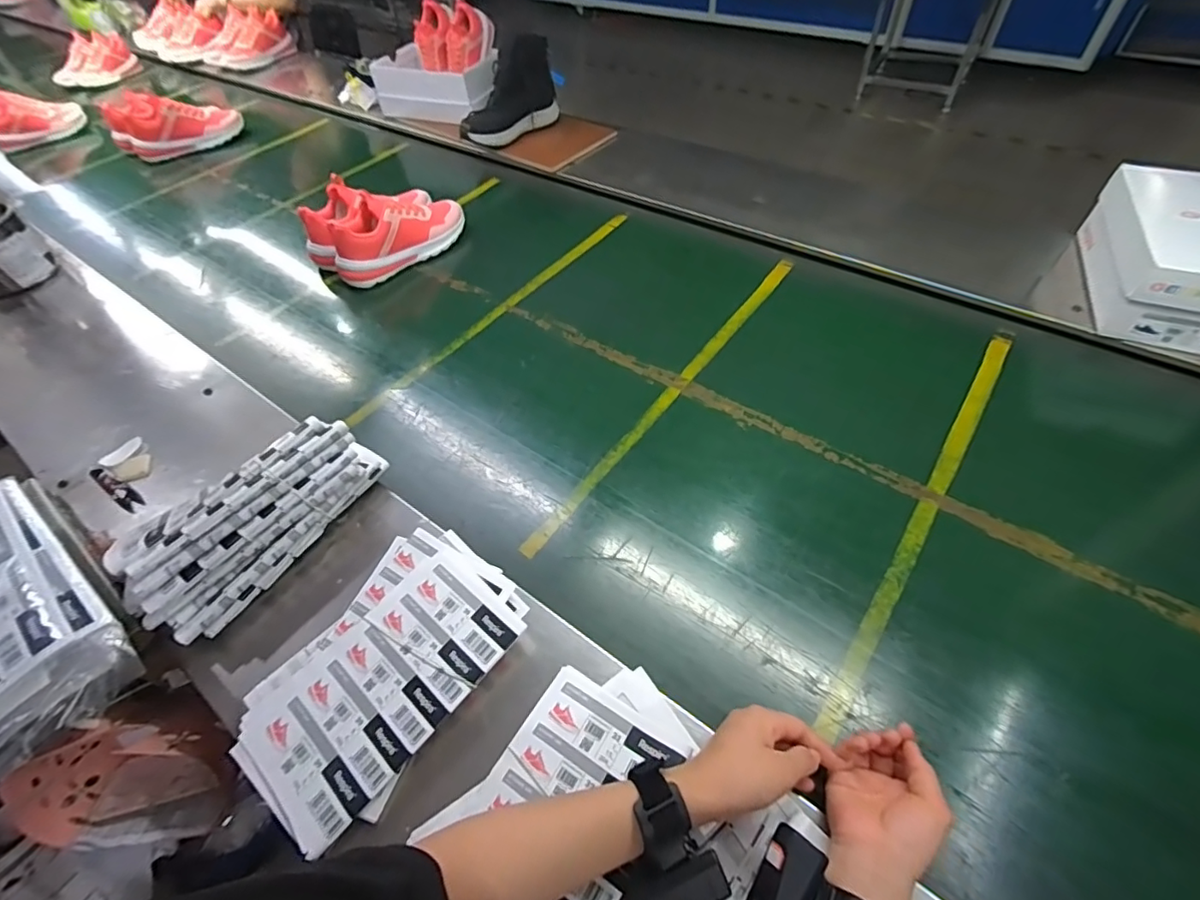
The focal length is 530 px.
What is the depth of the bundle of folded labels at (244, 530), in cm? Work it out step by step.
Opposite edges: (137, 616), (346, 425)
True size ~ 31.3 cm
Apparent size = sqrt((346 - 137)**2 + (616 - 425)**2) = 283 px
Depth = focal length * true size / apparent size = 530 * 31.3 / 283 = 58.6 cm
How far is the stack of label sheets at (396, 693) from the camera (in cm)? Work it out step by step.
Opposite edges: (501, 570), (271, 812)
True size ~ 32.4 cm
Apparent size = sqrt((501 - 271)**2 + (812 - 570)**2) = 334 px
Depth = focal length * true size / apparent size = 530 * 32.4 / 334 = 51.4 cm
